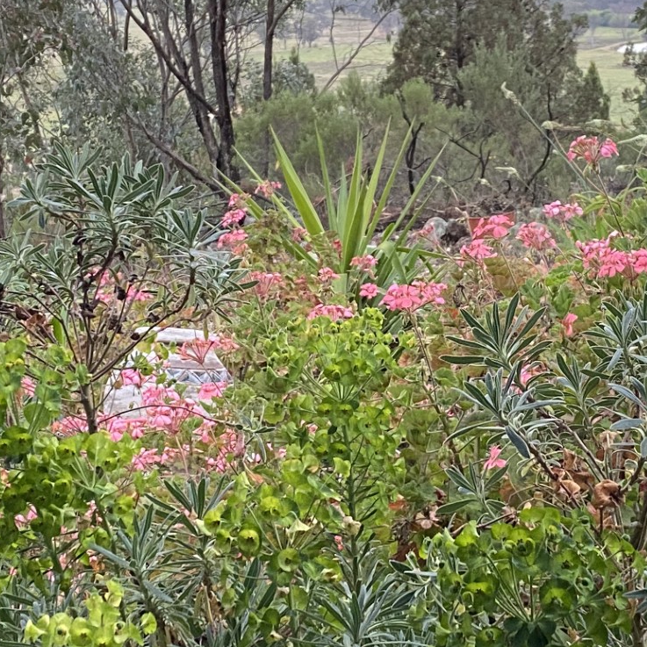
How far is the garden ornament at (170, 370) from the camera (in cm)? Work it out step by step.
Opposite edges: (102, 404), (230, 376)
Real span ≈ 35.9 cm
Apparent span = √((230 - 102)² + (404 - 376)²) = 131 px
Focal length ≈ 1270 px
Distance from the camera = focal length · real span / apparent span = 1270 · 35.9 / 131 = 348.0 cm
